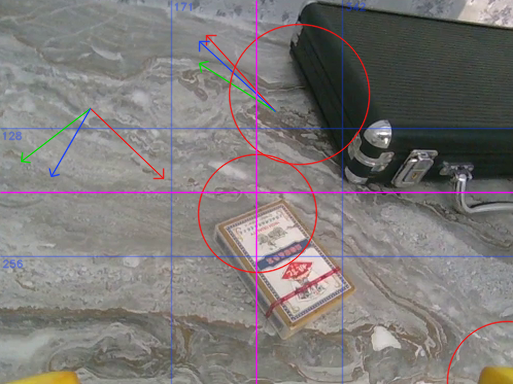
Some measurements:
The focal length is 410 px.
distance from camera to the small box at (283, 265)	27.2 centimeters
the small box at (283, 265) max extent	8.9 centimeters
